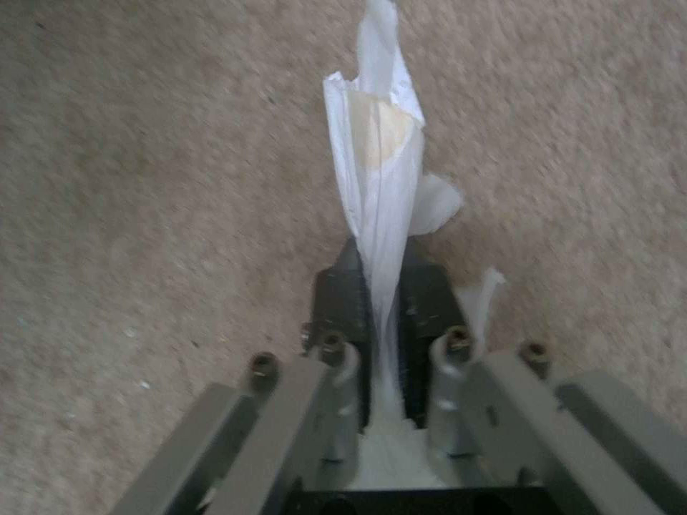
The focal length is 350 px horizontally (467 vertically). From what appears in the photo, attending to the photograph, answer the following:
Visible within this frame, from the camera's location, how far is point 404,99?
12.9cm

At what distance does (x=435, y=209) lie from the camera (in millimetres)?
129

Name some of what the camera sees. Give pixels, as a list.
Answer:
- white tissue (378, 178)
